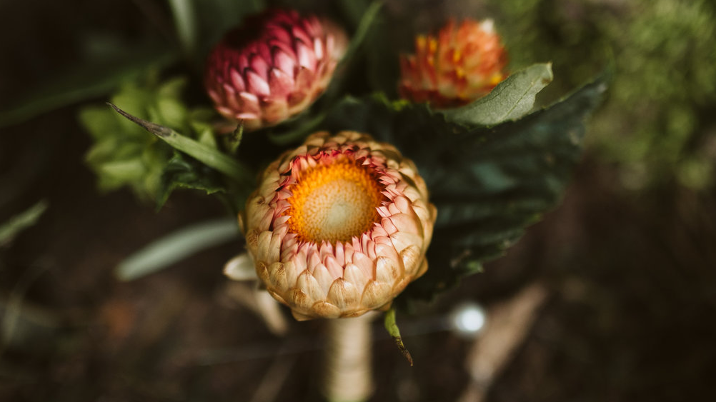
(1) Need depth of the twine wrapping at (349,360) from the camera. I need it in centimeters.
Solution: 18.0 cm.
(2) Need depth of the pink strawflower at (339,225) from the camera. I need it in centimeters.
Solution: 13.5 cm.
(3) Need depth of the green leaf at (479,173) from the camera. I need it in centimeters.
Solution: 15.9 cm.
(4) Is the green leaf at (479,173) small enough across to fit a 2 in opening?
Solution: Yes.
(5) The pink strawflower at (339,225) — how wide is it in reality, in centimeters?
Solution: 2.9 cm.
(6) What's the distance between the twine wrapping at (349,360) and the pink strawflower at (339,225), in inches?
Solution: 2.3 in.
